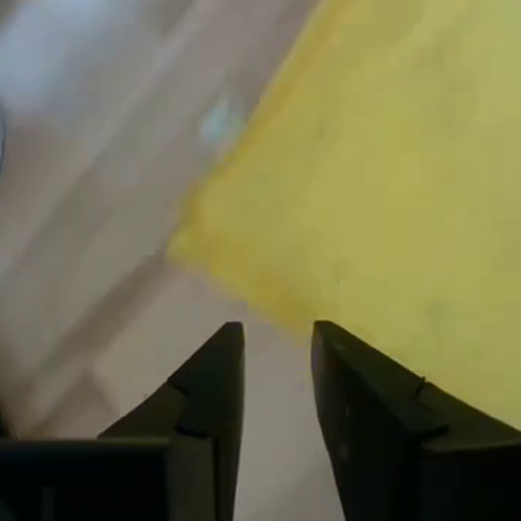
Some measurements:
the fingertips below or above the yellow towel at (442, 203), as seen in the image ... below
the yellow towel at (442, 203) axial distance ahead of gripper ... 6 cm
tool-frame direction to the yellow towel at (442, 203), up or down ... up
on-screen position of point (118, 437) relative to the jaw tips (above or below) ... below
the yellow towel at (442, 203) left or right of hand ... right
